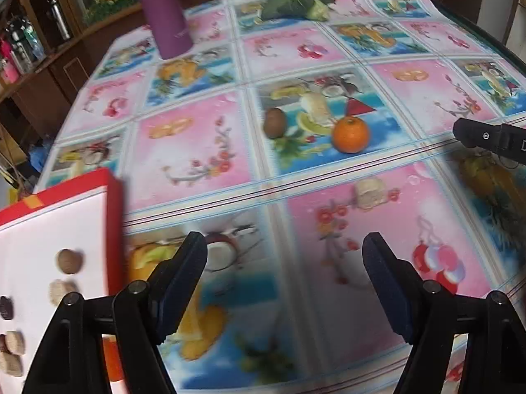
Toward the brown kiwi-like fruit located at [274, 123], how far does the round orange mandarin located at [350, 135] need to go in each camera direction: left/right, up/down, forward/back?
Left: 2.4 in / up: 0.5 in / forward: 0.8 in
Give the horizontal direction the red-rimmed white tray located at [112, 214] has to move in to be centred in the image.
Right
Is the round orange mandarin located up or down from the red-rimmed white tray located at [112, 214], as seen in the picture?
Up
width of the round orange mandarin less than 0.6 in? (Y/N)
N
